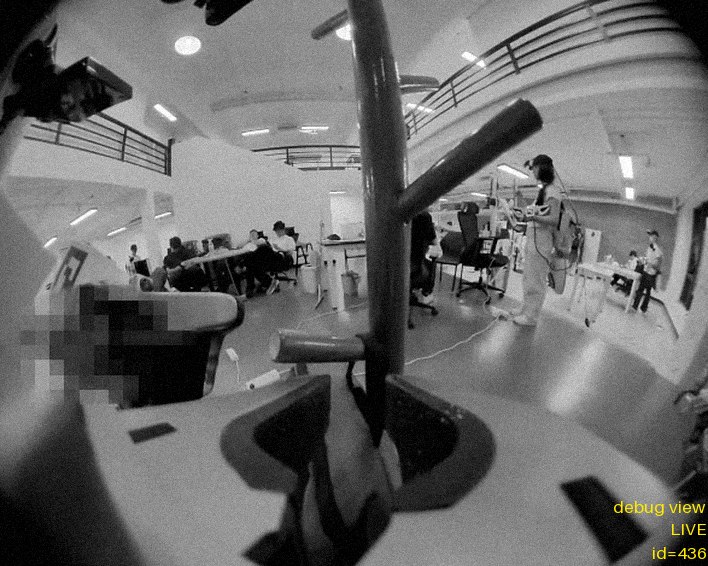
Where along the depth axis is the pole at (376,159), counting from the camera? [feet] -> It's 0.3 feet away.
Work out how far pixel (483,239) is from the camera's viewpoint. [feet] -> About 5.9 feet from the camera.
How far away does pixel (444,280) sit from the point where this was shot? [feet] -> The camera is 9.2 feet from pixel (444,280).
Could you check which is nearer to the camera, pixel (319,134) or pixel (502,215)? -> Pretty sure it's pixel (502,215).
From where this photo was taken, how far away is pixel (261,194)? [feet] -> About 12.1 feet from the camera.
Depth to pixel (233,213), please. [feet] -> I'd estimate 11.7 feet.
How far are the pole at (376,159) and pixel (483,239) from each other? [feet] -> roughly 7.4 feet
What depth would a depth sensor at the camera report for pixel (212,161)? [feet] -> 10.2 feet or so.
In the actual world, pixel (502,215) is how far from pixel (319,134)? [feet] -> Around 26.0 feet, point to point.
